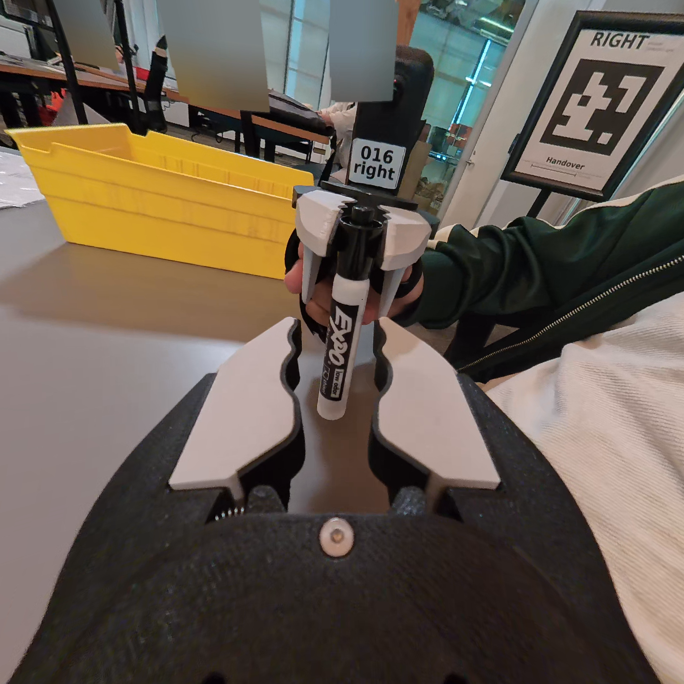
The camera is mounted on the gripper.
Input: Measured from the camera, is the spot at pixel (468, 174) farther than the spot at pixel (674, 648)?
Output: Yes.
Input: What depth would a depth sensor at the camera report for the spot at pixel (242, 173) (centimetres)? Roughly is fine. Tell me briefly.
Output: The depth of the spot at pixel (242, 173) is 46 cm.
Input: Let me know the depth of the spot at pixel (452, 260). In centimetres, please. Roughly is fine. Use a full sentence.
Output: Measured from the camera, the spot at pixel (452, 260) is 32 cm away.
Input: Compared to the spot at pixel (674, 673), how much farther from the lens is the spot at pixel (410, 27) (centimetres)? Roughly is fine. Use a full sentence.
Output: The offset in depth of the spot at pixel (410, 27) relative to the spot at pixel (674, 673) is 193 cm.
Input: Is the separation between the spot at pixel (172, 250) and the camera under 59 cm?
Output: Yes.
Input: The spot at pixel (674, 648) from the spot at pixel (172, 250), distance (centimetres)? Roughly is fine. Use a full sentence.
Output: As the crow flies, the spot at pixel (674, 648) to the spot at pixel (172, 250) is 48 cm.
